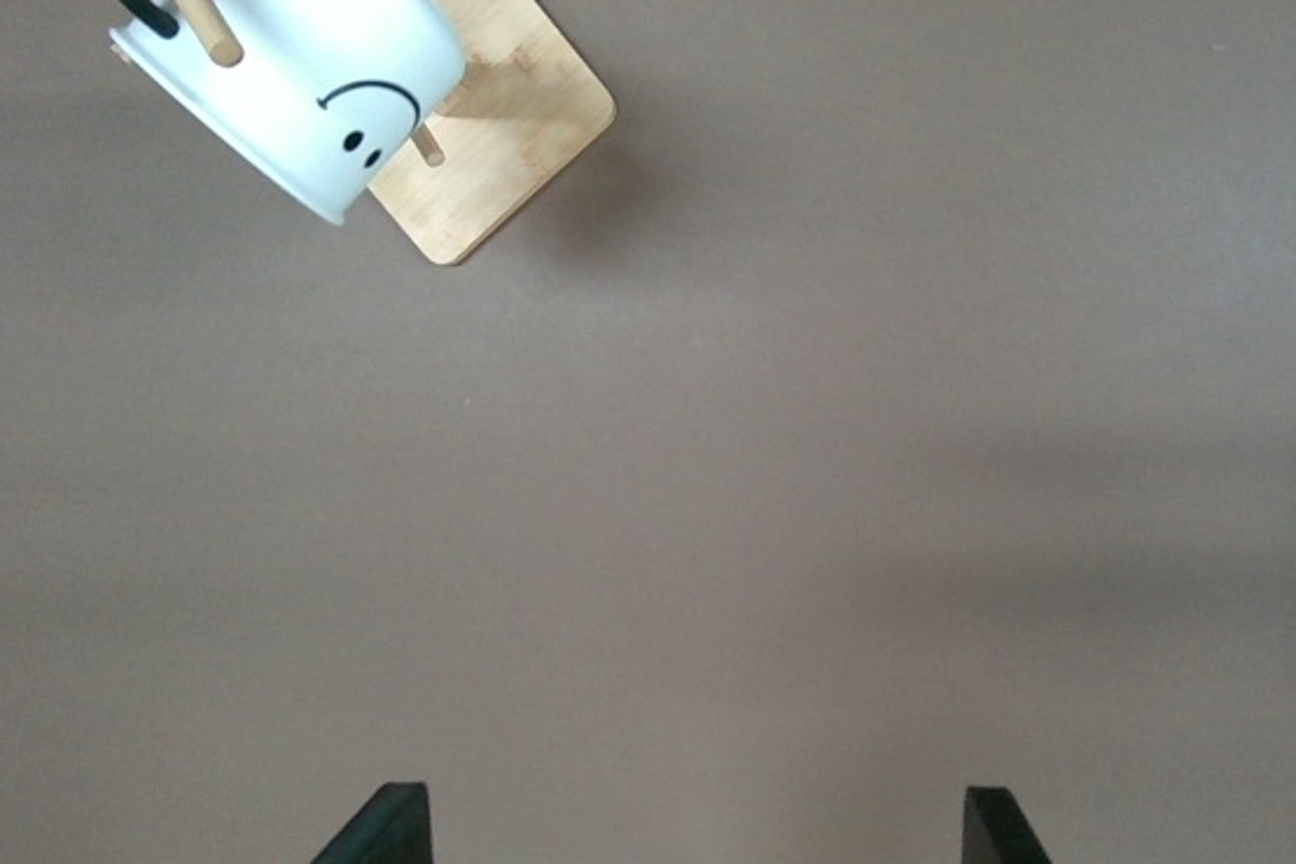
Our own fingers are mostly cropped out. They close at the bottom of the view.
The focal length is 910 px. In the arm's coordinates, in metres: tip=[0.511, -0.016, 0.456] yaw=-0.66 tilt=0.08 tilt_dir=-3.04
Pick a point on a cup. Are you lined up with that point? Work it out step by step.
Cup: pixel (351, 50)
Spot straight below the gripper: (777, 489)
Error right in the image ≈ -0.139 m
Error up in the image ≈ 0.197 m
Image right, in the arm's axes = (cos(yaw), sin(yaw)) = (cos(-0.66), sin(-0.66)) = (0.790, -0.613)
Image up, in the arm's axes = (-sin(yaw), cos(yaw)) = (0.613, 0.790)
Move = error right * image right + error up * image up = -0.139 * (0.790, -0.613) + 0.197 * (0.613, 0.790) = (0.011, 0.241) m
New position = tip + move = (0.511, -0.016) + (0.011, 0.241) = (0.522, 0.225) m
Distance to move = sqrt(0.011^2 + 0.241^2) = 0.241 m
Lined up (within 0.02 m)? 0.241 >= 0.02, so no
